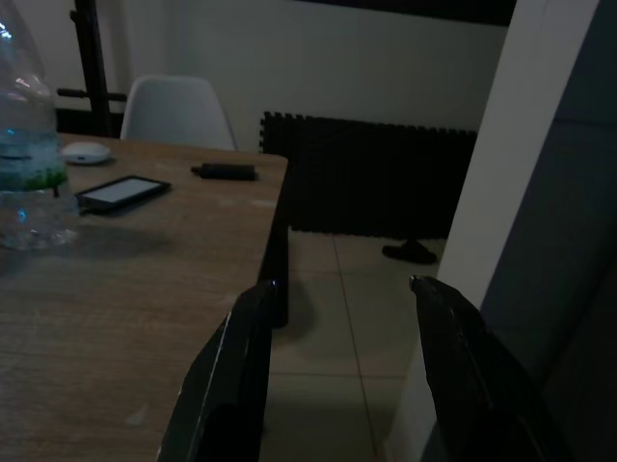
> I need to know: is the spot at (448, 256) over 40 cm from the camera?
yes
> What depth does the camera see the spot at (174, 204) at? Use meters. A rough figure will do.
I'd say 0.45 m.
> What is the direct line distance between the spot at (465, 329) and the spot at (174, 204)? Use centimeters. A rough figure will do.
Straight line: 42 cm.
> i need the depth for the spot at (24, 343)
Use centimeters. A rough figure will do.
Approximately 24 cm.
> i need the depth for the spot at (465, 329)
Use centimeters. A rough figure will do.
Close to 8 cm.
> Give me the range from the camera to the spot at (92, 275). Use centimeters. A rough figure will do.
It's roughly 31 cm from the lens.
